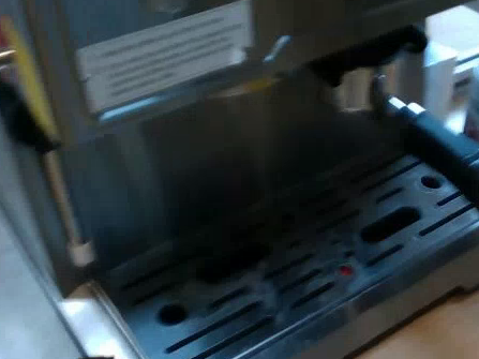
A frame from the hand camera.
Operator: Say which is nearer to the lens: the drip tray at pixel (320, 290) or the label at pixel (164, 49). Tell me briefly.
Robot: Closer: the label
